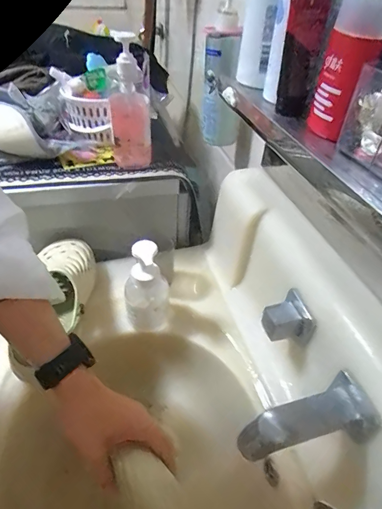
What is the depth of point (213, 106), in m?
0.599
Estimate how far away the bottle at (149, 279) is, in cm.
53.9
